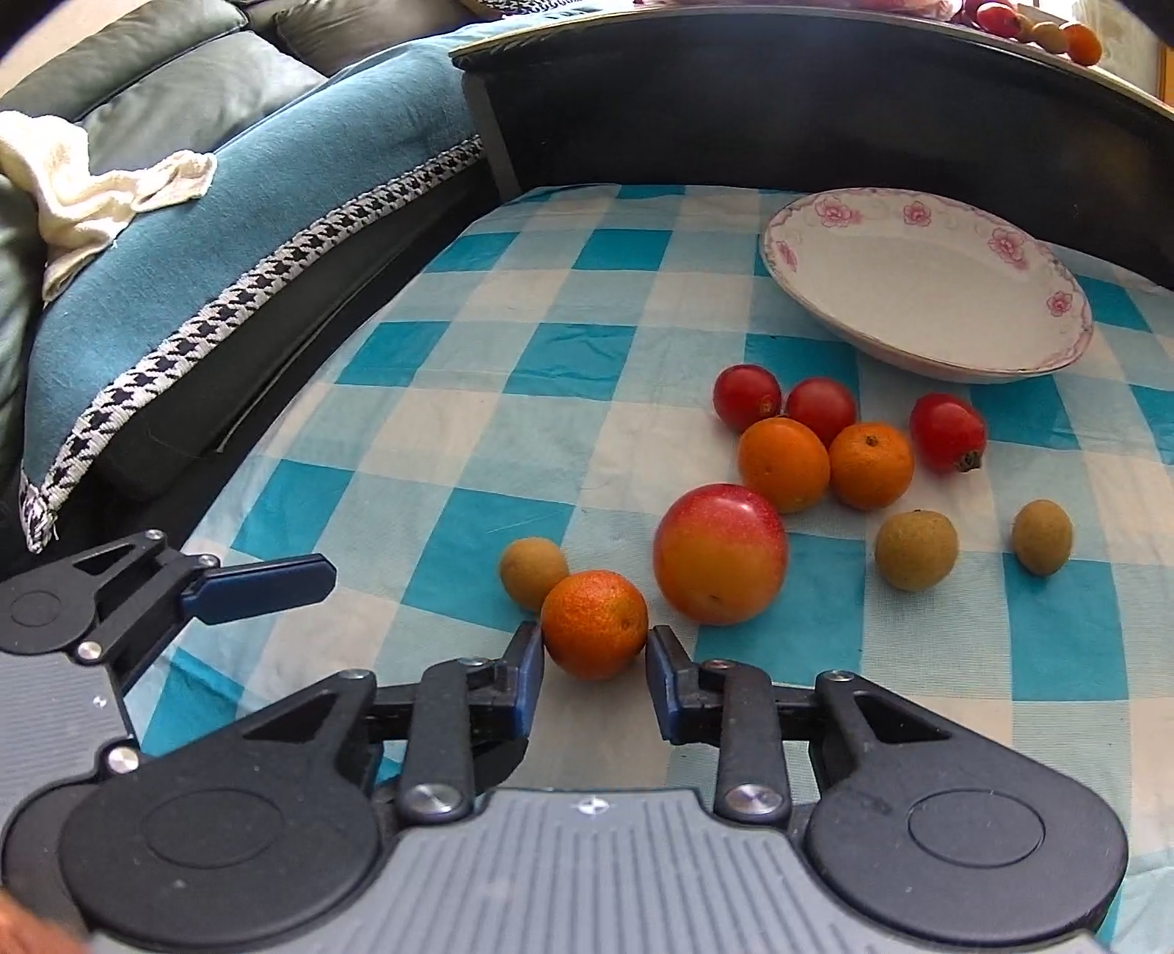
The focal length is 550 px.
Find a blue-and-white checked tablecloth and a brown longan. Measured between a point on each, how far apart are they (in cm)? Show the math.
Blue-and-white checked tablecloth: pixel (456, 410), depth ≈ 25.3 cm
Brown longan: pixel (531, 573), depth ≈ 17.5 cm
Offset across the image ≈ 8.2 cm
Depth offset = 25.3 - 17.5 = 7.8 cm
Total distance = sqrt(offset across the image^2 + depth offset^2) = sqrt(8.2^2 + 7.8^2) = 11.3 cm
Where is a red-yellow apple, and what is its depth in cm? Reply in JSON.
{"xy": [720, 553], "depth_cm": 14.7}
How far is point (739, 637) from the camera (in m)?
0.17
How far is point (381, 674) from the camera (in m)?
0.18
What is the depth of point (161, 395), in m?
0.25
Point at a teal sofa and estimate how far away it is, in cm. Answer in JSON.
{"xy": [219, 243], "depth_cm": 25.5}
